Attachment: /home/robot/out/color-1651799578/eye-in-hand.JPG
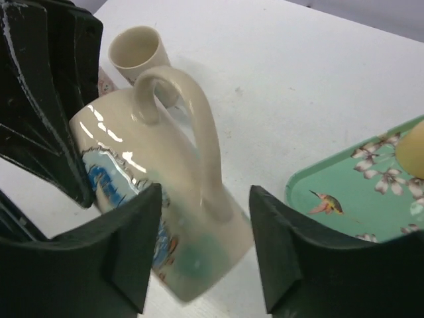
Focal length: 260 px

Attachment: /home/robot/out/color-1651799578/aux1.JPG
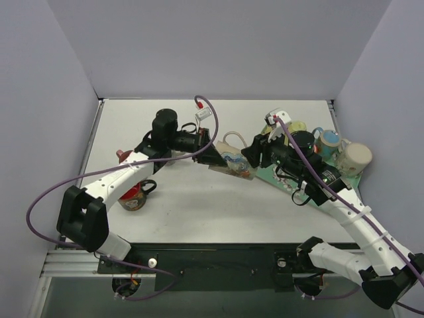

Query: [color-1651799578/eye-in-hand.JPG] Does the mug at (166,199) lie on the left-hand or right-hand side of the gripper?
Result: left
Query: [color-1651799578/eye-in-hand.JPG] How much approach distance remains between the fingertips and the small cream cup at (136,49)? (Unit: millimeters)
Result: 377
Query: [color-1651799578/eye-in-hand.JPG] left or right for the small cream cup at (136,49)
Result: left
